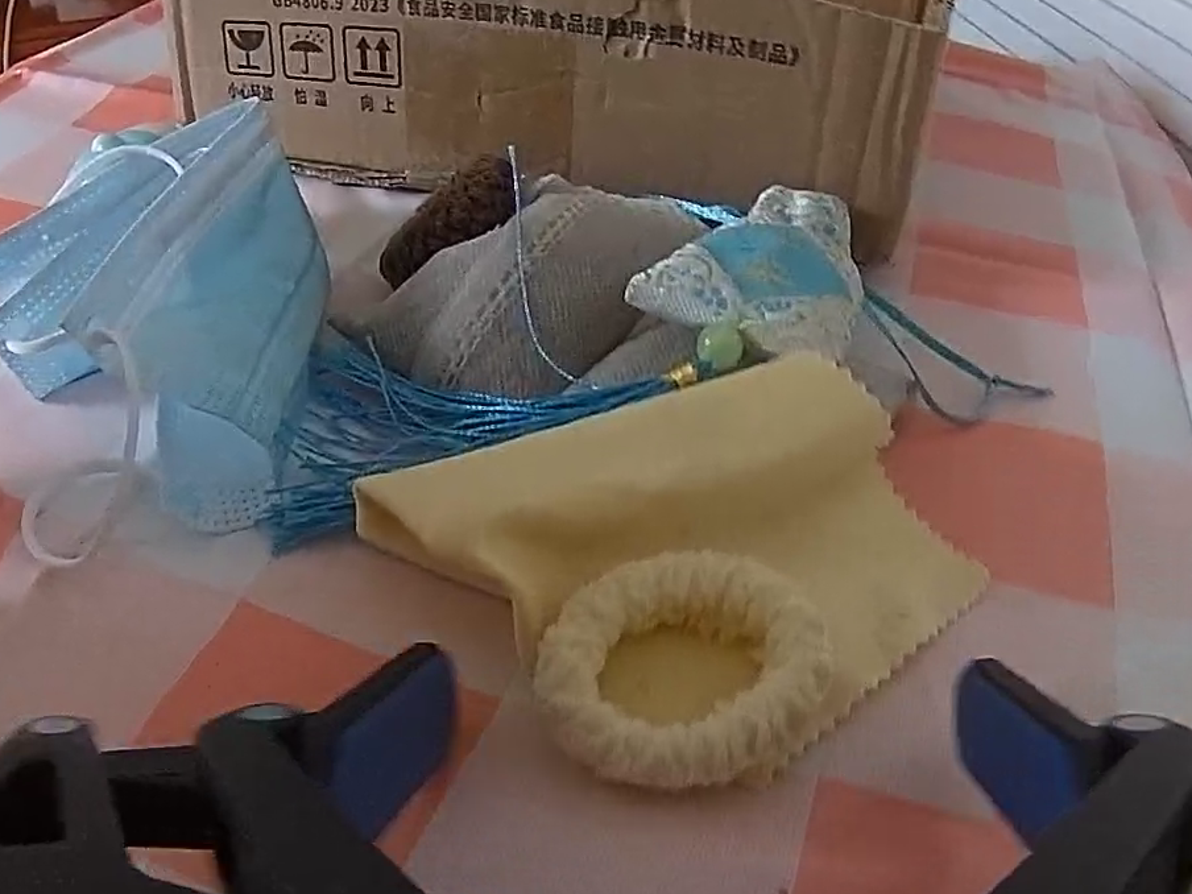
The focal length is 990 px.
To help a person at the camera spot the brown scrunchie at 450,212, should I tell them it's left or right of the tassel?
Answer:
left
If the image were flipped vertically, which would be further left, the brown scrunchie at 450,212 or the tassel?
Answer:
the brown scrunchie
